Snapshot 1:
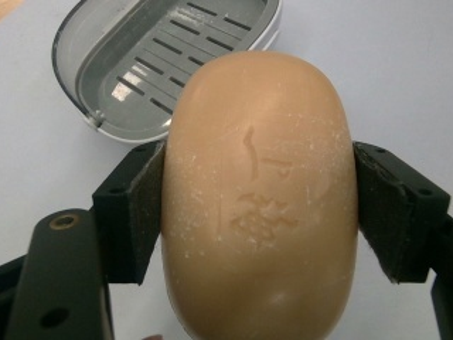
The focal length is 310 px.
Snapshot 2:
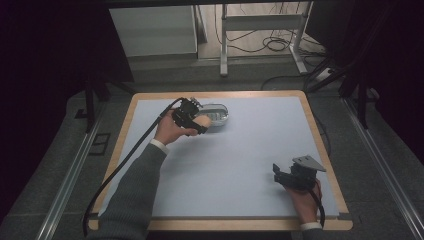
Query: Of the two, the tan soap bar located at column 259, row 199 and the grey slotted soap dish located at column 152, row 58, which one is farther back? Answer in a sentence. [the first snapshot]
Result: The grey slotted soap dish is farther.
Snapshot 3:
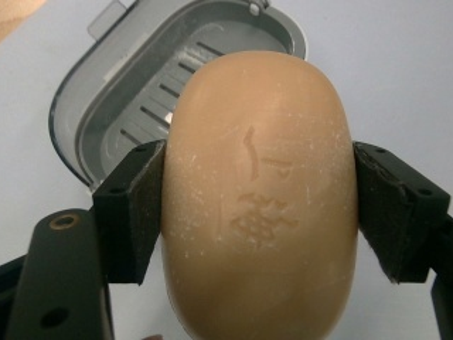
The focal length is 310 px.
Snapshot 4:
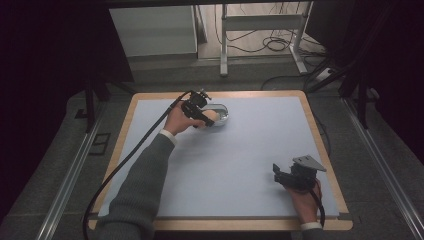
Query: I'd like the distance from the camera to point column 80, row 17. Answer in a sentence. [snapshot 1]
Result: Its depth is about 16.6 cm.
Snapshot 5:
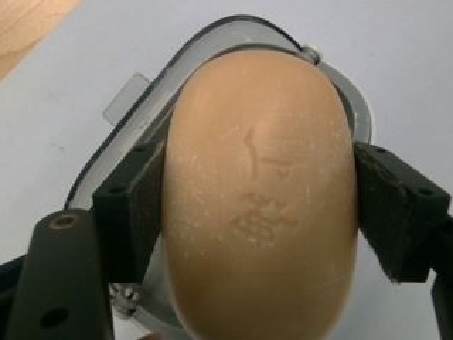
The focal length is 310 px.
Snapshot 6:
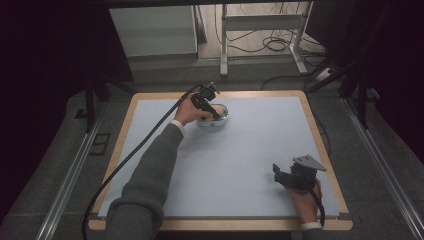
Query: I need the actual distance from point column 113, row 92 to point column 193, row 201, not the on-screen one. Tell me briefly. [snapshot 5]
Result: Around 12.2 cm, point to point.
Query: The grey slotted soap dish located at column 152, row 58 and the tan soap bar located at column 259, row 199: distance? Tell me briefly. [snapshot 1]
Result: Just about 13.8 cm.
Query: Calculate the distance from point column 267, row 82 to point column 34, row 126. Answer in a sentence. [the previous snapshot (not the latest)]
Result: I'd say 14.9 cm.
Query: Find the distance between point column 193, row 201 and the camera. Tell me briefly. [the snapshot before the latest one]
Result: 8.3 cm or so.
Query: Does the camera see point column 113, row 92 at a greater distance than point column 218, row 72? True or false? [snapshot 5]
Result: true
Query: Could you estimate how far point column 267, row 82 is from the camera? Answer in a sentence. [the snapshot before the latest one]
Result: It's about 9.1 cm away.
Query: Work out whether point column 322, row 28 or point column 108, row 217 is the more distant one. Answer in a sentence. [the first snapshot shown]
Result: Point column 322, row 28 is further away.
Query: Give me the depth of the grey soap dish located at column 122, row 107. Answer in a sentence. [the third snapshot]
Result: I'd say 16.8 cm.
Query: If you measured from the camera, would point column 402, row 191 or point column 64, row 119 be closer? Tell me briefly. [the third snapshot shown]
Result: Point column 402, row 191, I think.
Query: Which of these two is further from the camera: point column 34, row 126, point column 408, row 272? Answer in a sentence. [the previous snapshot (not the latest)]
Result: Point column 34, row 126 is further.
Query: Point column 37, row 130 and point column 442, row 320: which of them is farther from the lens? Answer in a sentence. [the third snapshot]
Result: It would be point column 37, row 130.
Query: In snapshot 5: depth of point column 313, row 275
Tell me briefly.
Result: Roughly 8.0 cm.
